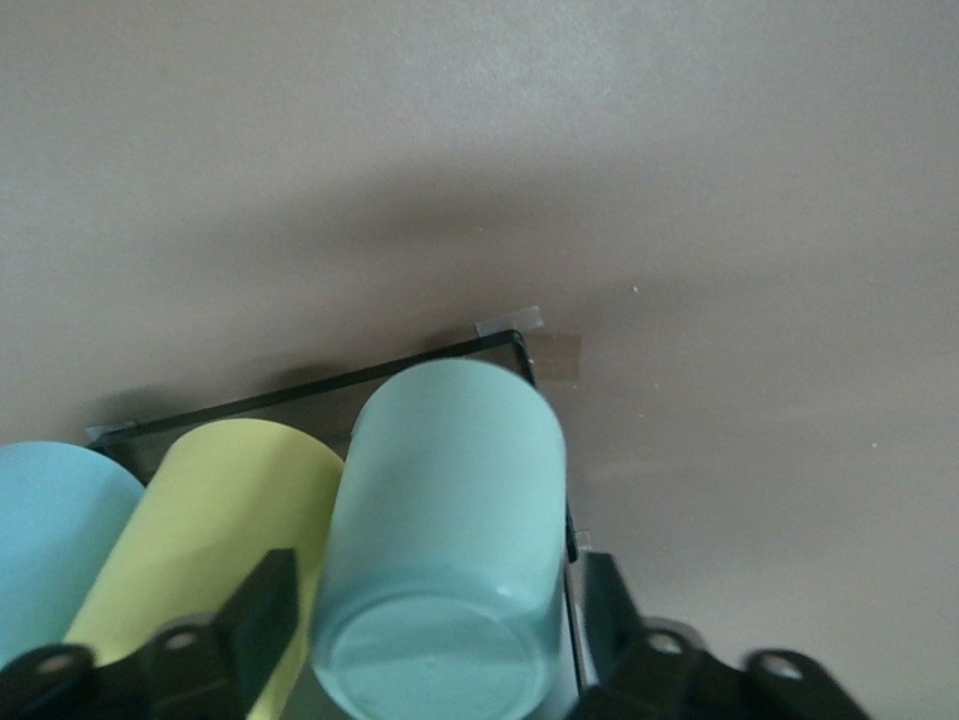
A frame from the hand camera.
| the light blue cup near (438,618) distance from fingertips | 4 cm |
